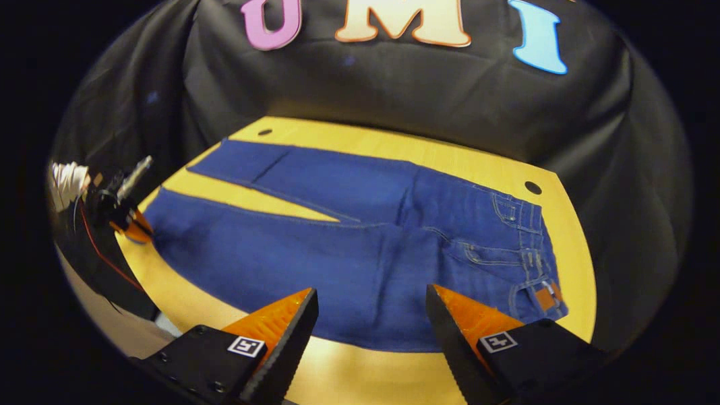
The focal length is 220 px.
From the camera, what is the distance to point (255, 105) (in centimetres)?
66.4

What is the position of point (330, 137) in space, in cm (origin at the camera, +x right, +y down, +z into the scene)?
(-8.8, -21.0, 59.2)

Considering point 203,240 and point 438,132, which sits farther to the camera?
point 438,132

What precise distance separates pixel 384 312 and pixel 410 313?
0.033 metres

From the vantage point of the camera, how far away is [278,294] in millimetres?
257

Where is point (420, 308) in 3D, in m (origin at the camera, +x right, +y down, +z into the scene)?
(0.075, 0.156, 0.239)

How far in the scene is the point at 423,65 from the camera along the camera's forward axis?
40.4cm

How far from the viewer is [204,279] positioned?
26.8 cm

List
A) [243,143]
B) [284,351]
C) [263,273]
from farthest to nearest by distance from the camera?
[243,143], [263,273], [284,351]

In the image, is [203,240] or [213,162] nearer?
[203,240]

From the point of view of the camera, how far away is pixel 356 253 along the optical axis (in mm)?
301

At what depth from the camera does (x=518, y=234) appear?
0.304 metres

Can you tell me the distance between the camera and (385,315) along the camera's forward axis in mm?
235

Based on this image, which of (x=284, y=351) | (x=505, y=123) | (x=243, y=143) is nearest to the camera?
(x=284, y=351)

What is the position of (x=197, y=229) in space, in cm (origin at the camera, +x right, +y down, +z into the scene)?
(-33.5, 6.4, 34.9)

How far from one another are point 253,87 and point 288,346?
0.830 m

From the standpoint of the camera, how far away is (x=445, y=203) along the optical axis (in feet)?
1.221

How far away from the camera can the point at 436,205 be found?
36.8 centimetres

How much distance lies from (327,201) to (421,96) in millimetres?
381

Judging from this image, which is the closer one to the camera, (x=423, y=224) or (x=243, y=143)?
(x=423, y=224)

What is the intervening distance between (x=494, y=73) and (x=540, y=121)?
19.5cm

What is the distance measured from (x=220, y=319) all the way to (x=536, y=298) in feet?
1.534

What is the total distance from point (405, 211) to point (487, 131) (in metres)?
0.370
